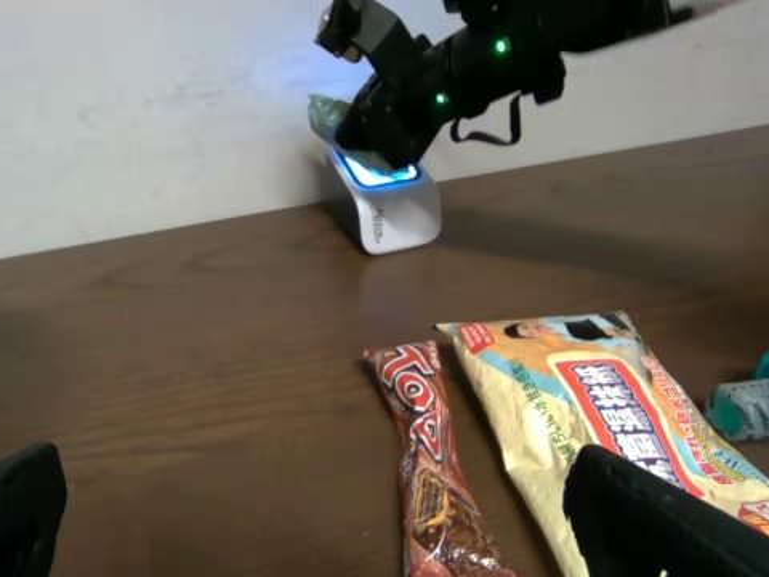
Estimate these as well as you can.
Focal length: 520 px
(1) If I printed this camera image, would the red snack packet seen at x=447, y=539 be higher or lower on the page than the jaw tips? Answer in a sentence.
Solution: The red snack packet seen at x=447, y=539 is lower in the camera image.
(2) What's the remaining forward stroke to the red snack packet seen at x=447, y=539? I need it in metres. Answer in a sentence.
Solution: I'd say 0.091 metres.
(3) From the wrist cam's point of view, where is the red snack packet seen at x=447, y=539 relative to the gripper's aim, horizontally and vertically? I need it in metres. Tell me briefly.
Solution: Approximately 0.063 metres to the right and 0.134 metres down.
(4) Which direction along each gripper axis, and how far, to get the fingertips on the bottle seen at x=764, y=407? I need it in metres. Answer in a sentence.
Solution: The hand-frame displacement from the fingertips to the bottle seen at x=764, y=407 is 0.252 metres to the right, 0.112 metres down and 0.157 metres forward.
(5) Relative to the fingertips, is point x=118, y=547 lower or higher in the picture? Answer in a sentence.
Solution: In the picture, point x=118, y=547 appears lower than the fingertips.
